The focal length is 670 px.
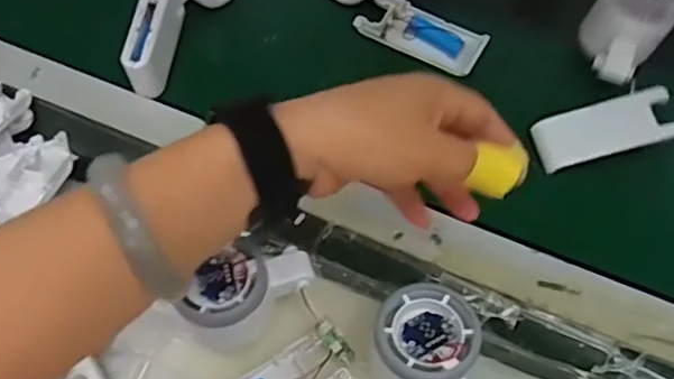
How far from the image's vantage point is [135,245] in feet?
0.93

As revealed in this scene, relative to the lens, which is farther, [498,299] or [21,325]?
[498,299]

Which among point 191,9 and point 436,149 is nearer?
point 436,149

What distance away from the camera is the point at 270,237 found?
46.7 cm

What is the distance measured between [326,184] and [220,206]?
5.8 centimetres

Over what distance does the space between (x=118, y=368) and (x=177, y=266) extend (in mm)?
141

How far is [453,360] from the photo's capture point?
352 mm

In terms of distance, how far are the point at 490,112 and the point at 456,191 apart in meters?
0.05

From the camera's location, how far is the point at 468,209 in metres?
0.40

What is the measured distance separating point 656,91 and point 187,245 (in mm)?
383

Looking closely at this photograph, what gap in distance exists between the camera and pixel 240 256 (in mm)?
391

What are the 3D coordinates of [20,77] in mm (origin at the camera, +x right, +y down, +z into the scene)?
(-263, -91, 554)

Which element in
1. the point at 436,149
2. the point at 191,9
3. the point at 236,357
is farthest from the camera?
the point at 191,9

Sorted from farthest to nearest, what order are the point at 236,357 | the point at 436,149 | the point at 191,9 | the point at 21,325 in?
the point at 191,9 → the point at 236,357 → the point at 436,149 → the point at 21,325

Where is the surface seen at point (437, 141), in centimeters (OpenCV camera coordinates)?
(4.8, -2.1, 32.2)

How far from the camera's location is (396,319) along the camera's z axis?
366mm

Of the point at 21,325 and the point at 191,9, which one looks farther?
the point at 191,9

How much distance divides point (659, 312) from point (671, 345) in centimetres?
2.8

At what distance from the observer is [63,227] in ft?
0.89

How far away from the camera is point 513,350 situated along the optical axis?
1.362ft

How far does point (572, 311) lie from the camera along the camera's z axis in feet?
1.43

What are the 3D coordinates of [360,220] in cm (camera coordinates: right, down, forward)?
(1.6, 2.3, 47.1)

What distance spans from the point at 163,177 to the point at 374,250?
0.657 feet
